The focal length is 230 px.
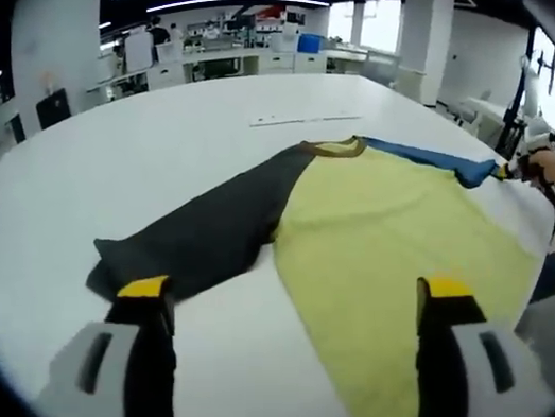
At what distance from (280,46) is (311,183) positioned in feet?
7.913

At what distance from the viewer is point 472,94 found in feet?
9.208

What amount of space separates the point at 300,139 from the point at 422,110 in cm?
60.3

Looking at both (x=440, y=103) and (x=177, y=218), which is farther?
(x=440, y=103)

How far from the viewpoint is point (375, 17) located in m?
3.820

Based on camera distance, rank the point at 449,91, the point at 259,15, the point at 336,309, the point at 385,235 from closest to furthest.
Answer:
the point at 336,309 < the point at 385,235 < the point at 449,91 < the point at 259,15

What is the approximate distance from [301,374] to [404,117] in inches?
27.97

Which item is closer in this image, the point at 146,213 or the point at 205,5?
the point at 146,213

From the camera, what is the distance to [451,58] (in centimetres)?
290.3

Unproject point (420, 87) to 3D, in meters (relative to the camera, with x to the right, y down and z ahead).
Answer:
(2.644, -2.197, 3.084)

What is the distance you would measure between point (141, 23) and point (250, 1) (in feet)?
10.620

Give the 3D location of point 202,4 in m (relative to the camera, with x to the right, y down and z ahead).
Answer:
(-2.166, -5.302, 3.849)

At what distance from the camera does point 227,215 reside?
0.274 m

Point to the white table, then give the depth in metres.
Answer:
(154, 150), 0.403 metres

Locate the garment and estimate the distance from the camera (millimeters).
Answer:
(388,235), 250 millimeters

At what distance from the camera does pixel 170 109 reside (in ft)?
1.929

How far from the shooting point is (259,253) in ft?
0.781

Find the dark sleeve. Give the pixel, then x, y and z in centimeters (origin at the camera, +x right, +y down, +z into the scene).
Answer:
(197, 235), at (-9.3, 3.2, 25.1)

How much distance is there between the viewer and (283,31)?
6.222 feet

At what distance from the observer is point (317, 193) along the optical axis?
0.995ft
